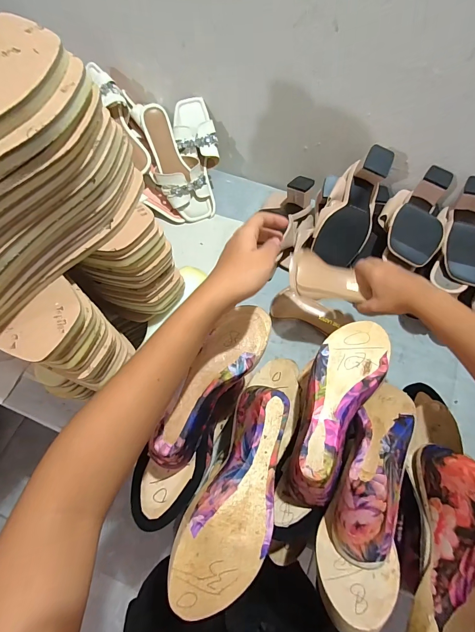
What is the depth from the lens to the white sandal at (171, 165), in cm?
68.4
